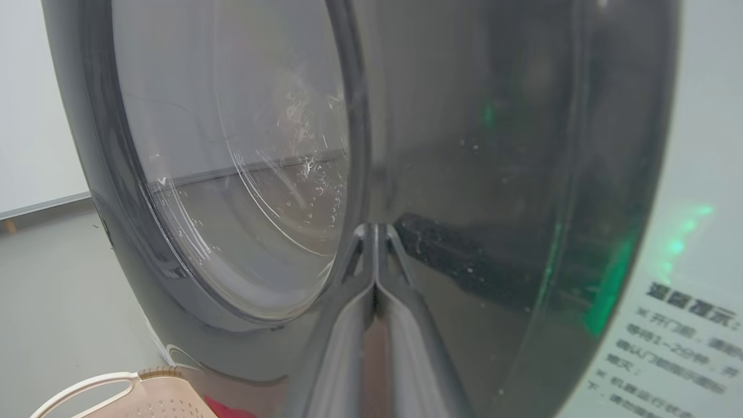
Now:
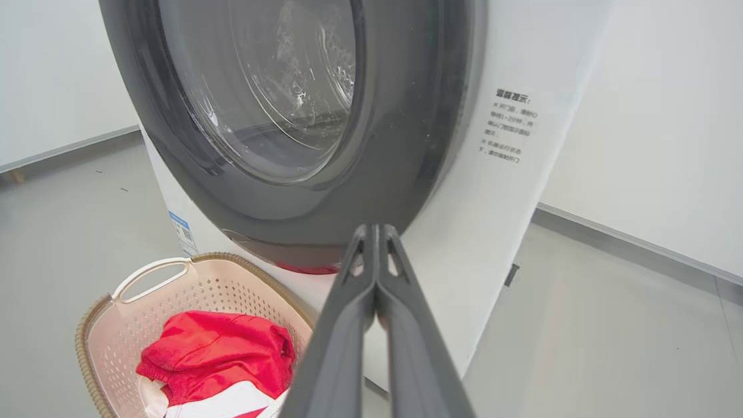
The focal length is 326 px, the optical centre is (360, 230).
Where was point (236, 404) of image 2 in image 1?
out of view
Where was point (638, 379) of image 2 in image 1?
out of view
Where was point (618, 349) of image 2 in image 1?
out of view
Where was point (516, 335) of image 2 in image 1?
out of view
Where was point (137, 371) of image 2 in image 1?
out of view
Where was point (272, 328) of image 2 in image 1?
out of view
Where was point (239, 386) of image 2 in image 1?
out of view
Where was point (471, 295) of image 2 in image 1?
out of view
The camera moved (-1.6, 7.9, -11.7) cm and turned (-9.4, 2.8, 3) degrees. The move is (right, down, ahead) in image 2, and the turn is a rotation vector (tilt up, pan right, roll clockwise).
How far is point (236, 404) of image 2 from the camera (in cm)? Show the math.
In image 1: out of view, so can't triangulate
Estimated depth ≈ 40.0 cm
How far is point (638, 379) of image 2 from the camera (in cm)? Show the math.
In image 1: out of view, so can't triangulate
Estimated depth ≈ 58.6 cm
